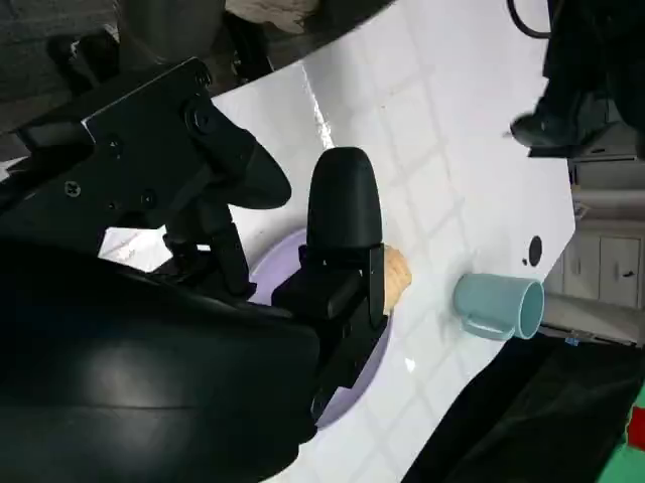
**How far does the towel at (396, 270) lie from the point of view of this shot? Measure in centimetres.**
43.1 centimetres.

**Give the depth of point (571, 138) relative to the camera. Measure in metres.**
It's 0.293 metres away.

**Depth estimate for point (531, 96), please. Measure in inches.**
Roughly 26.7 inches from the viewpoint.

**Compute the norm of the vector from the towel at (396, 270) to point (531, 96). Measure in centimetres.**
Estimated: 47.0 centimetres.

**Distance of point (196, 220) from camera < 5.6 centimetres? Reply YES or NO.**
NO

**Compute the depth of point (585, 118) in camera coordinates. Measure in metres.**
The depth is 0.290 metres.

